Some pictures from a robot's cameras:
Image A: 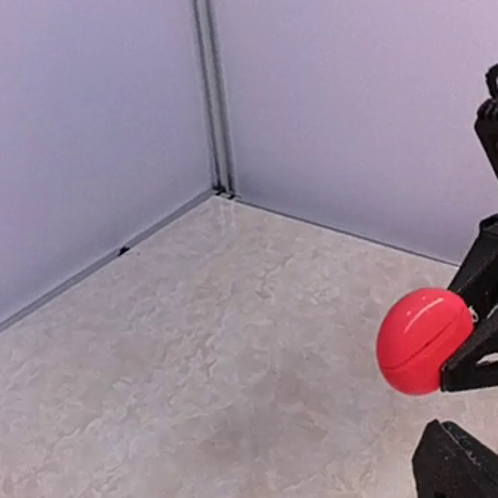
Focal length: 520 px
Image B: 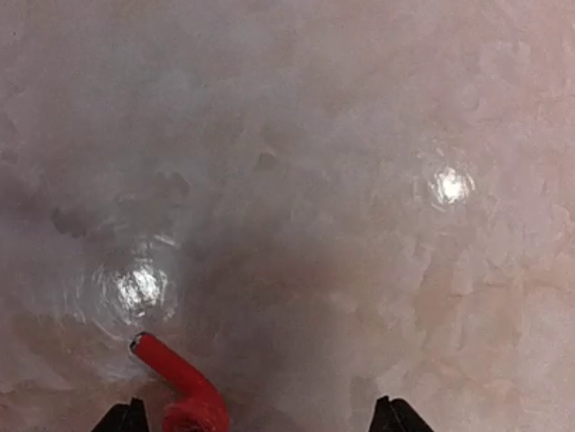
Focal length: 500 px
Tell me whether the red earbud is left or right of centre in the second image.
left
